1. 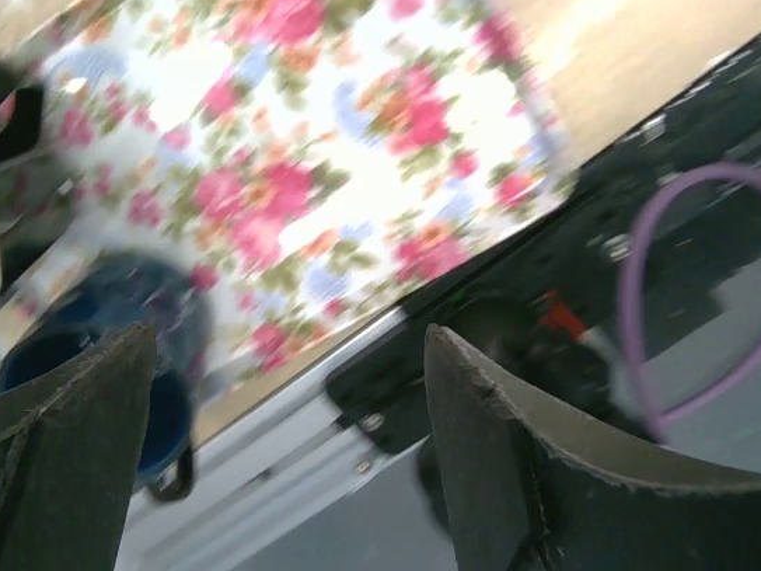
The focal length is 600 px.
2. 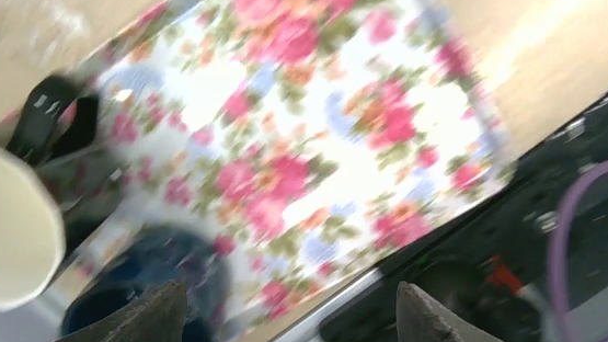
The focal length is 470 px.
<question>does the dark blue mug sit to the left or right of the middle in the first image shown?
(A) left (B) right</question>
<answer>(A) left</answer>
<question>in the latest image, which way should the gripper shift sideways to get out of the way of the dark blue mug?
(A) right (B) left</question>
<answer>(A) right</answer>
